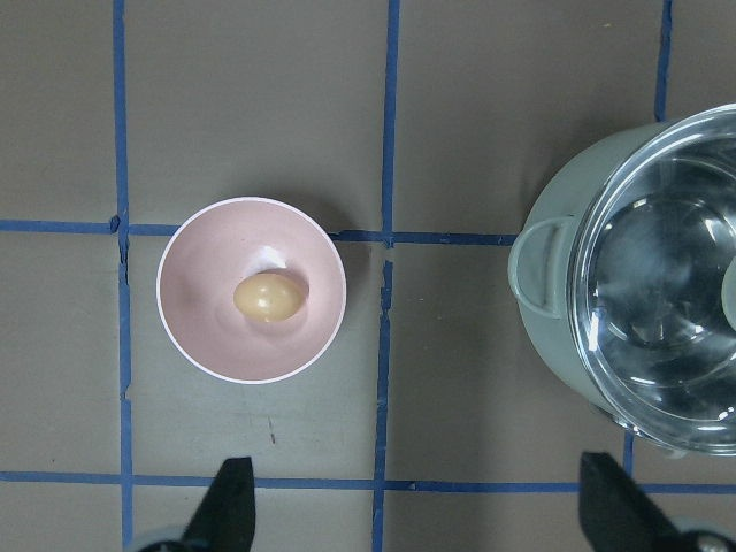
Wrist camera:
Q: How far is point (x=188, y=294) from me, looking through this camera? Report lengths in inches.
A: Its depth is about 17.9 in.
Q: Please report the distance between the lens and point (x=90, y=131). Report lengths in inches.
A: I'd say 18.5 in.
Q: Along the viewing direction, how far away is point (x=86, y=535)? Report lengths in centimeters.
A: Close to 50.9 cm.
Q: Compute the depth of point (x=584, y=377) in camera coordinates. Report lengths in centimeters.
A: That's 37.3 cm.
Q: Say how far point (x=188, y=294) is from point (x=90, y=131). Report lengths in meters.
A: Estimated: 0.172 m.
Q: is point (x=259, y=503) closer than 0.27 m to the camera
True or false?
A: false
